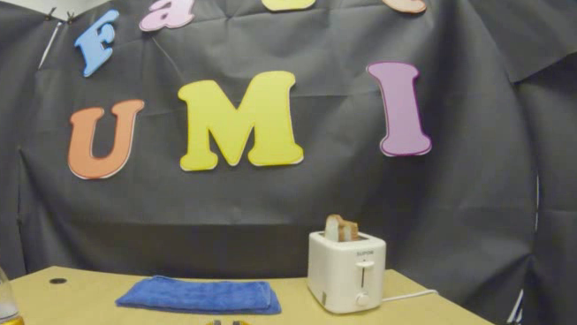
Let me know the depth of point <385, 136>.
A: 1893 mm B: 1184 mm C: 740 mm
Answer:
C
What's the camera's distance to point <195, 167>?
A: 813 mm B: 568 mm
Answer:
A
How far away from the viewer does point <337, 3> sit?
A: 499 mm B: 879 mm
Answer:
B
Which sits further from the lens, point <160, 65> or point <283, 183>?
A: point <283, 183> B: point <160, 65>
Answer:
B
